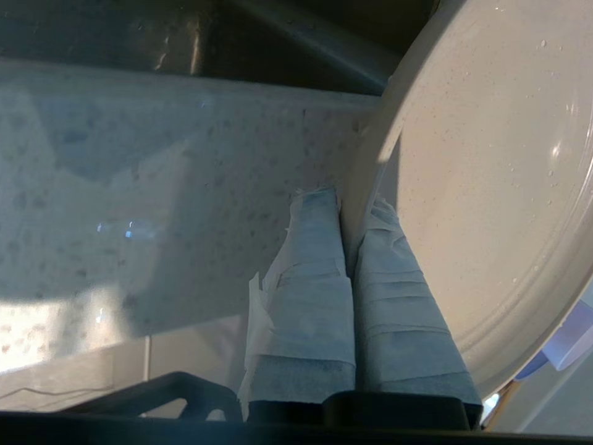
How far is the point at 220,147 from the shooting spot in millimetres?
147

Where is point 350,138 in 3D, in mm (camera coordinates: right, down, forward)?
(23, -36, 171)

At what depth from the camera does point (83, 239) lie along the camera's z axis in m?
0.136

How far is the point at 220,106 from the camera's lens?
141 mm

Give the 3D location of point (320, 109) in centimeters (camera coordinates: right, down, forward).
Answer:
(1.0, -4.6, 16.1)

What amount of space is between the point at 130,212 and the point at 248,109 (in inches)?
2.21

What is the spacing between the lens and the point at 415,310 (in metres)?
0.093

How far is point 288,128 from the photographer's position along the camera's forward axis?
158mm

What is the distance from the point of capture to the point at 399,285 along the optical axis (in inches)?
3.93

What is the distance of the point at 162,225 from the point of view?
0.149 m

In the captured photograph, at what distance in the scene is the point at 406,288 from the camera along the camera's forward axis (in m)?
0.099

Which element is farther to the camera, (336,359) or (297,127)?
(297,127)

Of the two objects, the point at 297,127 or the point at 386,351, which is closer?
the point at 386,351

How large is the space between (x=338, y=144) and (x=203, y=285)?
3.26 inches

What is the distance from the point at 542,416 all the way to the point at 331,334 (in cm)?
86.3

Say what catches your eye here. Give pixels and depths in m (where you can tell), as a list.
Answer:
- white dish (525,173)
- counter (92,197): 0.132 m

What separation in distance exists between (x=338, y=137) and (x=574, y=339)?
44.9 centimetres

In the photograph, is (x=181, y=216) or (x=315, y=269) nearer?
(x=315, y=269)
